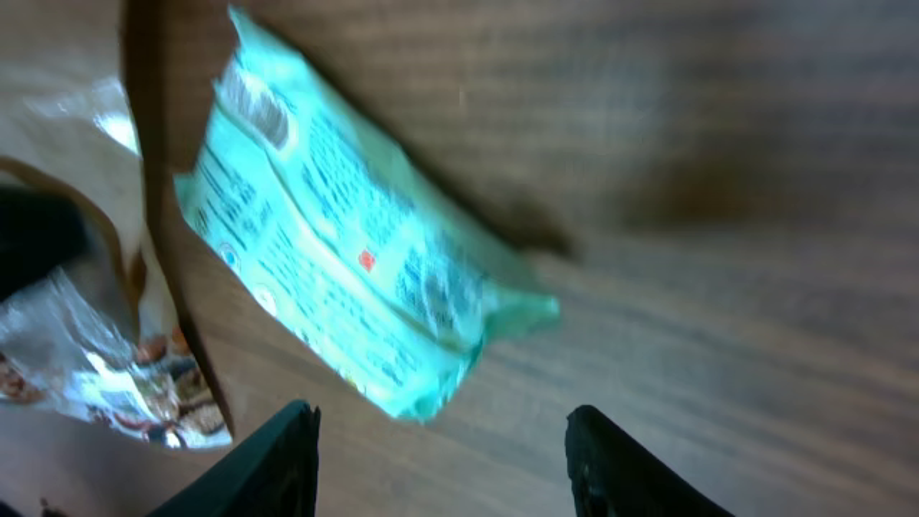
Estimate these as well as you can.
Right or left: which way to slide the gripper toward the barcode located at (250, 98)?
left
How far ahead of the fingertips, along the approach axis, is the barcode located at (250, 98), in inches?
approx. 2.7 inches
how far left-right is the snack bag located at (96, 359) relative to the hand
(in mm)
left: 152 millimeters
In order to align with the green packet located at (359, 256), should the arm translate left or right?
left
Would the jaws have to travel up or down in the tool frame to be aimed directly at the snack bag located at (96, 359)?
down
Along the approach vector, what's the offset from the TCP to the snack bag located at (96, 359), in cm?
approx. 8.6 centimeters
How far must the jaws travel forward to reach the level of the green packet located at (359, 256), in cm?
approx. 4.6 centimeters
